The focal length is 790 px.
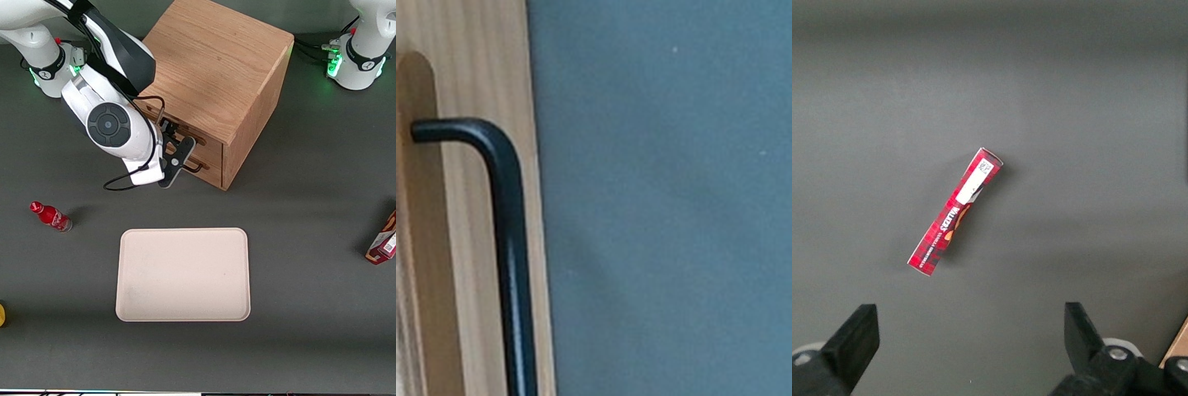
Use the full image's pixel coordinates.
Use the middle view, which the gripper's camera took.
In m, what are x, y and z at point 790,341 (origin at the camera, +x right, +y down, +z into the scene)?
(0.089, 0.066, 0.367)

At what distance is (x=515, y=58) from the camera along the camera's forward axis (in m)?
0.354

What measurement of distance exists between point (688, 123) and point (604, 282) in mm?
85

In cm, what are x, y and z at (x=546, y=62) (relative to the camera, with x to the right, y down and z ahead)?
(-2.3, -6.2, 37.3)

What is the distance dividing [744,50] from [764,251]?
8.8 centimetres

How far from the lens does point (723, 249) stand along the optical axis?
0.367m

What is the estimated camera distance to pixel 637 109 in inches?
14.38

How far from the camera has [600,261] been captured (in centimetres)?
38.3

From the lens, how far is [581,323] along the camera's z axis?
1.282 ft

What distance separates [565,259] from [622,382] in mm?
68

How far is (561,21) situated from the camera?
36.7cm

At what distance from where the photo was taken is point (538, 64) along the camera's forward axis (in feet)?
1.227

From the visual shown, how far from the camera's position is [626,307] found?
1.257 ft
